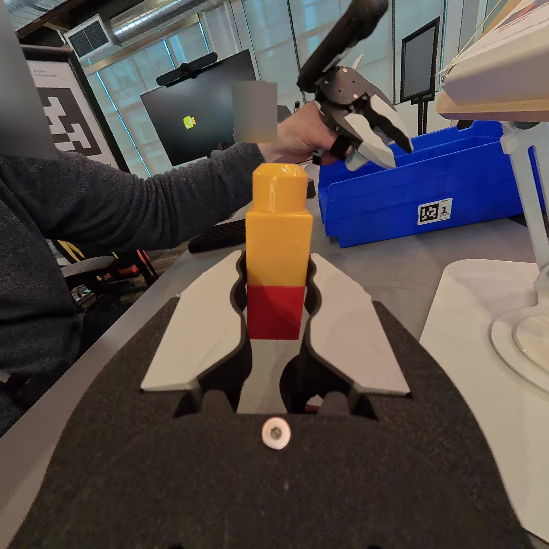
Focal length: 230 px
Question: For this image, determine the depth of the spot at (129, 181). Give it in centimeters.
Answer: 37.7 centimeters

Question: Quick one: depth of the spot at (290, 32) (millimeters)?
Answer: 3800 millimeters

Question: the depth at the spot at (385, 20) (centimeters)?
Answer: 347.2 centimeters

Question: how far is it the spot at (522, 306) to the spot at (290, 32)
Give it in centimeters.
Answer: 540.3 centimeters

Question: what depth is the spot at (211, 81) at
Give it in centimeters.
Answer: 309.2 centimeters

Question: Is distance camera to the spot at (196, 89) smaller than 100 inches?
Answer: no

